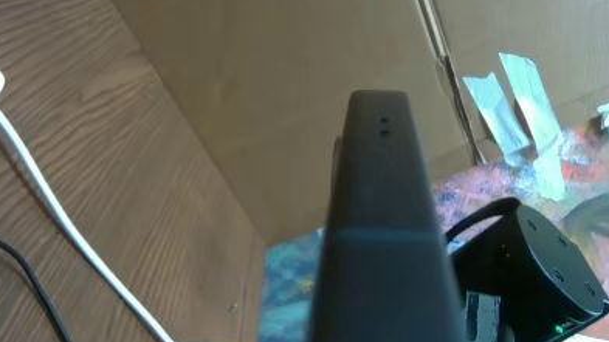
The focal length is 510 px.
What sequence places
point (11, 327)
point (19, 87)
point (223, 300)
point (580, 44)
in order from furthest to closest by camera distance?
1. point (580, 44)
2. point (223, 300)
3. point (19, 87)
4. point (11, 327)

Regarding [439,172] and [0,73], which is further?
[439,172]

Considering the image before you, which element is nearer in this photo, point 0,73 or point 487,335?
point 487,335

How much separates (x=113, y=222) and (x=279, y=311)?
1.987 ft

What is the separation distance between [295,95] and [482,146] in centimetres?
35.5

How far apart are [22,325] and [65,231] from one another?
10.8 cm

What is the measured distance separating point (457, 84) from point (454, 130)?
8.5 cm

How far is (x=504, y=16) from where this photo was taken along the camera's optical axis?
0.815 meters

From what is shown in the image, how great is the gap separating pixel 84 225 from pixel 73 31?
278 mm

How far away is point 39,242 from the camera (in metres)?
0.442

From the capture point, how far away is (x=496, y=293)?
0.205 meters

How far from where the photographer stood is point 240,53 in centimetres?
84.0

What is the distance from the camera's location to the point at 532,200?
977mm

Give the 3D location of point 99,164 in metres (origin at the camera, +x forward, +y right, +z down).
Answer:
(0.582, -0.228, -0.006)

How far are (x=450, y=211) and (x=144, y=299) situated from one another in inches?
25.16

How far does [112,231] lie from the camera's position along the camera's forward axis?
54.7 cm

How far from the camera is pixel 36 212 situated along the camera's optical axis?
17.89 inches

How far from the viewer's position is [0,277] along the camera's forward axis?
1.270ft

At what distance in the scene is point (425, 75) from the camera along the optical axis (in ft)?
2.809

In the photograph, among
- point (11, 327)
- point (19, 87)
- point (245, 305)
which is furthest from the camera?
point (245, 305)

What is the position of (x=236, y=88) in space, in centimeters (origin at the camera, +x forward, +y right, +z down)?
(86.4, -11.1, -13.5)

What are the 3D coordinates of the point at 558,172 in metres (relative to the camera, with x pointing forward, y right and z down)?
(0.947, 0.494, 0.003)

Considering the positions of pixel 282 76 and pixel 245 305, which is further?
pixel 282 76
